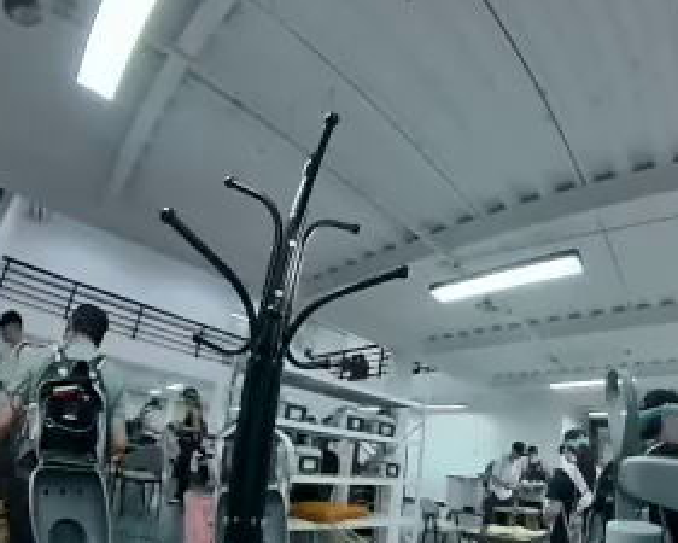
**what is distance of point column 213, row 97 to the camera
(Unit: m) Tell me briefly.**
About 2.08 meters from the camera.

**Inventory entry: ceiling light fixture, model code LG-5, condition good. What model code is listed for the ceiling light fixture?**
LG-5

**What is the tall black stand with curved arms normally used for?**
Hanging coats and hats

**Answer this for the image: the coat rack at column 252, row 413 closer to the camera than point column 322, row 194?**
yes

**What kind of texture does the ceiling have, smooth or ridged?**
Ridged, with long lines

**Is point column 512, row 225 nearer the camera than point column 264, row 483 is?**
no

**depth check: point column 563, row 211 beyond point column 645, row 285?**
no

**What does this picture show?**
A black stand with curved arms rises in the foreground of a large indoor room, with people, chairs, white shelves and bright ceiling lights behind it.

